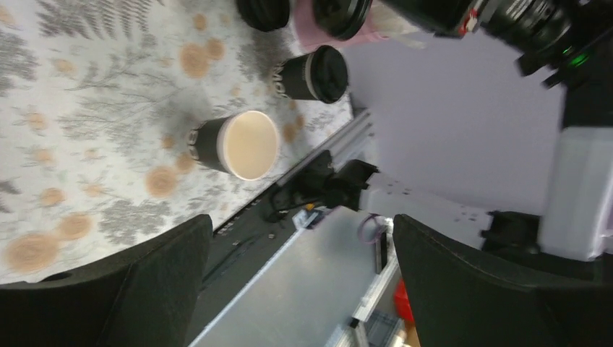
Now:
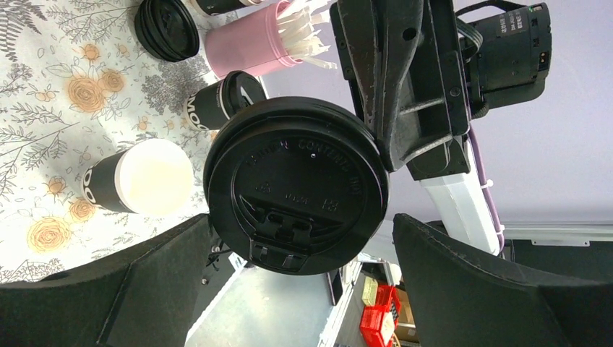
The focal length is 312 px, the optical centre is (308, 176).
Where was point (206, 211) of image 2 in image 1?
[278, 174]
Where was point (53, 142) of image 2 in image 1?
[167, 103]
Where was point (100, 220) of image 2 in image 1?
[196, 173]
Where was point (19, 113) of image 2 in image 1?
[145, 78]
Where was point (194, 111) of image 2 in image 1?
[279, 81]
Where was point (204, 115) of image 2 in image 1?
[289, 85]
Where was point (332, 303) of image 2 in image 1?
[376, 271]
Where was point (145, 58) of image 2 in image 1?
[241, 28]
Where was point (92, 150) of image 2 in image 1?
[194, 112]
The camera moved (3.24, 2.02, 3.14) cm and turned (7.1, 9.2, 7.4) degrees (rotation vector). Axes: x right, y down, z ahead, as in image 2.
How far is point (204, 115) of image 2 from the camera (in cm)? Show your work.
Same point in image 1: (289, 85)
Lens distortion: small
Without the rotation = (289, 85) rotated by (-7.1, -9.2, -7.4) degrees = (230, 130)
Parallax in x = 230 - 204 = 26 px
Pixels from centre = 230 - 308 = -78 px
Depth = (focal length * move right - pixels from centre * move ahead) / parallax = (312 * 3.24 - (-78) * 3.14) / 26 = (1010.88 - (-244.92)) / 26 = 1255.8 / 26 = 48.3 cm
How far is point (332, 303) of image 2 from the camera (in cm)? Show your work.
Same point in image 1: (376, 271)
Lens distortion: small
Without the rotation = (376, 271) rotated by (-7.1, -9.2, -7.4) degrees = (341, 305)
Parallax in x = 341 - 332 = 9 px, too small to triangulate
Estimated depth: about 92.8 cm
